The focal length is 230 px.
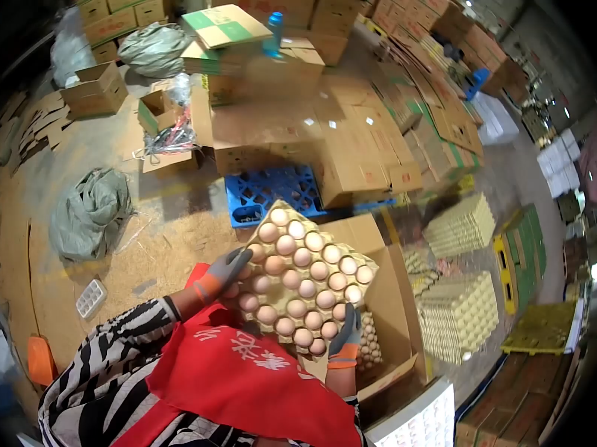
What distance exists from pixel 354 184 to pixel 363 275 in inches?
29.97

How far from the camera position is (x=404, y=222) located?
1.777m

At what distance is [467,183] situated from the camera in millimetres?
2079

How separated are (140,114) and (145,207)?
63.0 centimetres

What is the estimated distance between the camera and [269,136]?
114.4 cm

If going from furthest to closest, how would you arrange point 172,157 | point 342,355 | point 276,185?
point 276,185
point 172,157
point 342,355

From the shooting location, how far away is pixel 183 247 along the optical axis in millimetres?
1303

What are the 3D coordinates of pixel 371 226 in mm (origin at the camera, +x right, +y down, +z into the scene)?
(298, 12, 901)

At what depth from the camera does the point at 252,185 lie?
142.8cm

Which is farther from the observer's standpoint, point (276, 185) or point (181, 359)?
point (276, 185)

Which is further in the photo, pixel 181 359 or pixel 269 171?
pixel 269 171

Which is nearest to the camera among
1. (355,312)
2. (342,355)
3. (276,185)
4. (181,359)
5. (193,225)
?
(181,359)

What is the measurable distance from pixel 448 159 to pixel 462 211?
397 millimetres

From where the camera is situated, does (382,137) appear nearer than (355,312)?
No

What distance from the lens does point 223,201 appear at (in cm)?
144.6

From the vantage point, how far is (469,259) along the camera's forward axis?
190.3 centimetres

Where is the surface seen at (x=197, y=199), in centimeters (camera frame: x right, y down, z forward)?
(-67.7, -15.9, 142.3)

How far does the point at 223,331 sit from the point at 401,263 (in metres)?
0.693

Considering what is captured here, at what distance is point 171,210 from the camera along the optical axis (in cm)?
134.2

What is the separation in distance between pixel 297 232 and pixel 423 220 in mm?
1772

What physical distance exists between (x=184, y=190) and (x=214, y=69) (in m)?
0.855

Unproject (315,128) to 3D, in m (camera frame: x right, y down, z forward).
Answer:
(0.105, -0.555, 1.258)

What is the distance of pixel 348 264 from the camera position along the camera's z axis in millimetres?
524
